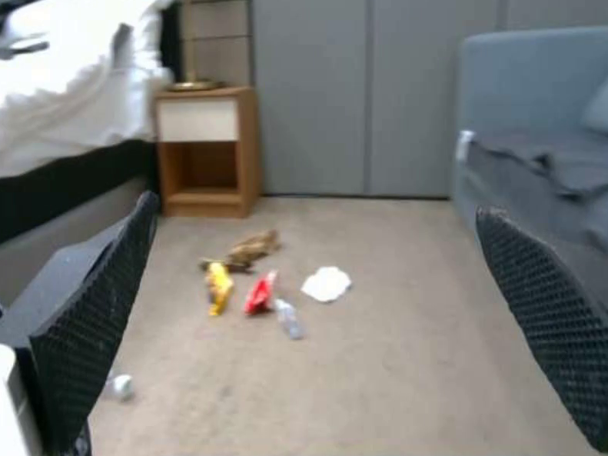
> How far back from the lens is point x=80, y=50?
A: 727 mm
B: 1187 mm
B
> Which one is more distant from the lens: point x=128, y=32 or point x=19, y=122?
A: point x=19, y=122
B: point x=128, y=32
B
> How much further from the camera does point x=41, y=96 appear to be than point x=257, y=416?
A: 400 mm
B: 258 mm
B
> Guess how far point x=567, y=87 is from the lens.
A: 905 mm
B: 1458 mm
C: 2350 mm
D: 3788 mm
B
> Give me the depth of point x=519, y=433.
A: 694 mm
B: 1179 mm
A
